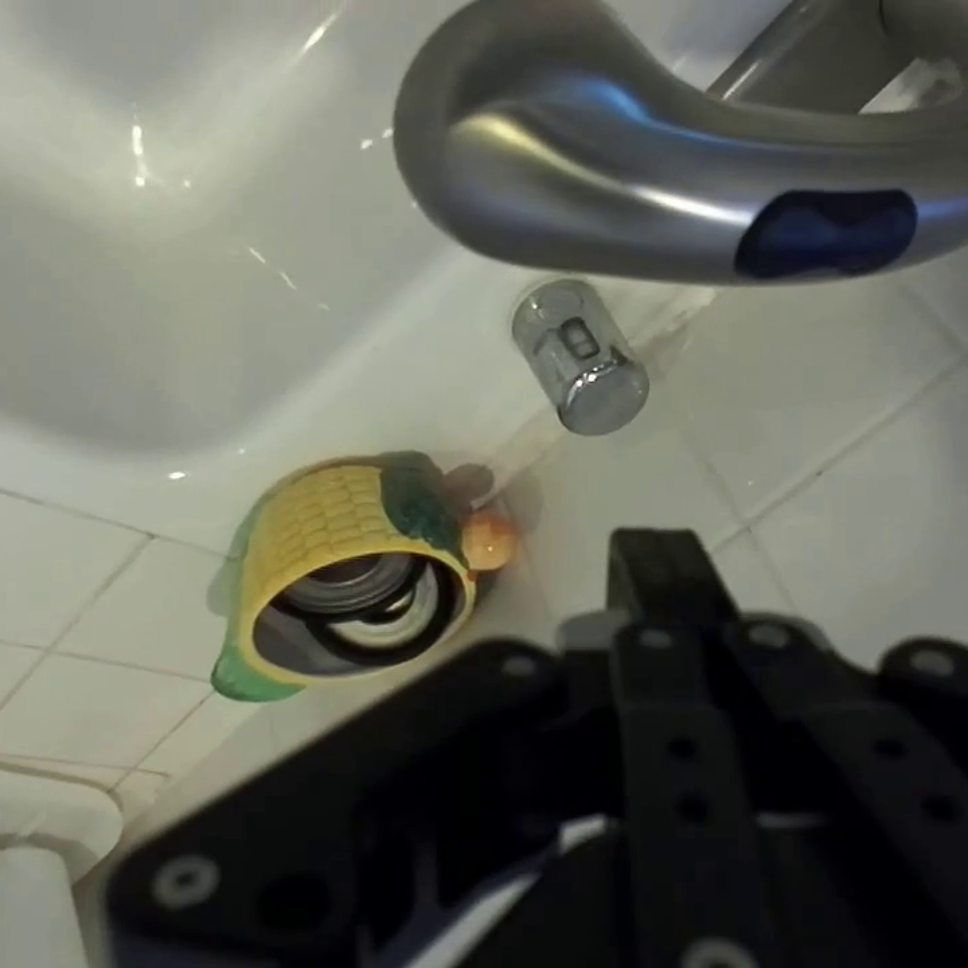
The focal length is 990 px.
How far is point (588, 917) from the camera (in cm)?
8.4
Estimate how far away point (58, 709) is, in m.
0.582
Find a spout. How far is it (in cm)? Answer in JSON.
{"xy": [615, 174], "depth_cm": 17.7}
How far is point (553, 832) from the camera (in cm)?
12.4
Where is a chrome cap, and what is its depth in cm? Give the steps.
Position in the image: (580, 356)
Opposite edges: (540, 287), (621, 427)
Apparent size = sqrt((621 - 540)^2 + (427 - 287)^2) = 162 px
Physical size: about 7.3 cm
Depth = focal length * physical size / apparent size = 990 * 7.3 / 162 = 44.6 cm
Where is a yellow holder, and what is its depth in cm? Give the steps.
Position in the image: (320, 523)
Opposite edges: (230, 600), (510, 523)
Apparent size = sqrt((510 - 230)^2 + (600 - 523)^2) = 290 px
Physical size: about 13.7 cm
Depth = focal length * physical size / apparent size = 990 * 13.7 / 290 = 46.8 cm
